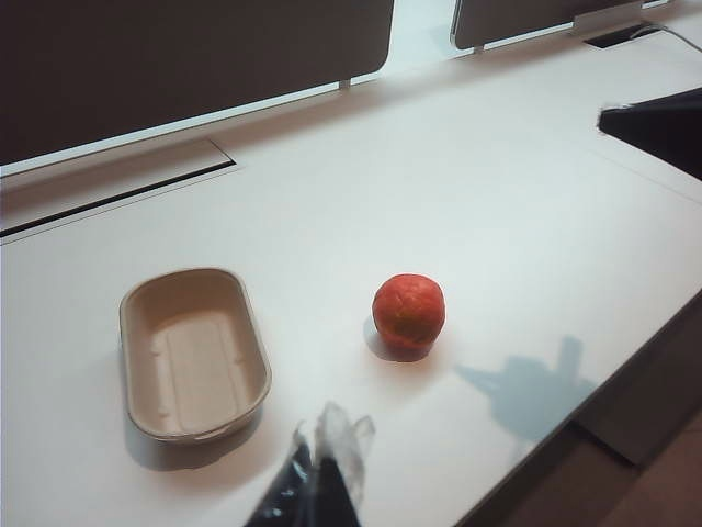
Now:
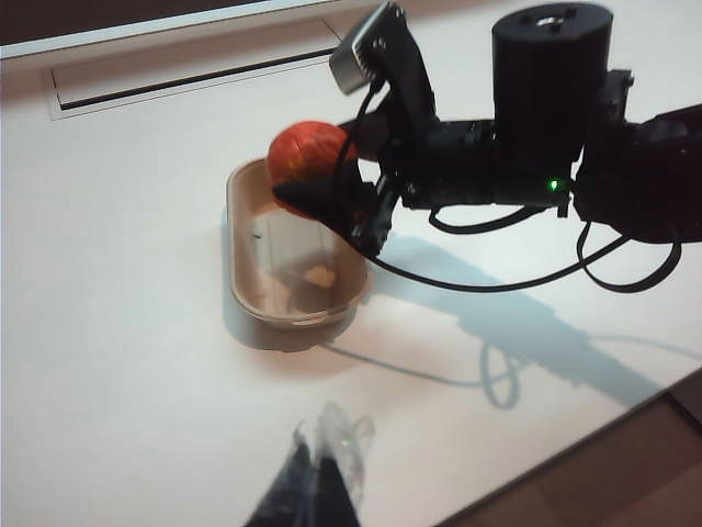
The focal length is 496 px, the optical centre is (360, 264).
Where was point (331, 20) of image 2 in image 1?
[217, 139]
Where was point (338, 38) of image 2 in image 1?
[225, 154]
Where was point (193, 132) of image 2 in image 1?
[86, 258]
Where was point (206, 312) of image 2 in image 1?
[106, 441]
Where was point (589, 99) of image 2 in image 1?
moved
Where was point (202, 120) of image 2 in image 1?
[95, 245]
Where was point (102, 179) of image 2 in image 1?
out of view
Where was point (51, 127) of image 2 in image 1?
out of view
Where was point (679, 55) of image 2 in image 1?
[526, 140]
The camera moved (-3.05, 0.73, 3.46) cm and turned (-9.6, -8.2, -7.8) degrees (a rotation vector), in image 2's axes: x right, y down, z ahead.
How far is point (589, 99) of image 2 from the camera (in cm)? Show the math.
In image 1: it moved, so can't triangulate
Estimated depth ≈ 26.4 cm
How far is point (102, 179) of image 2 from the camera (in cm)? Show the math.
In image 1: out of view, so can't triangulate
Estimated depth ≈ 51.5 cm
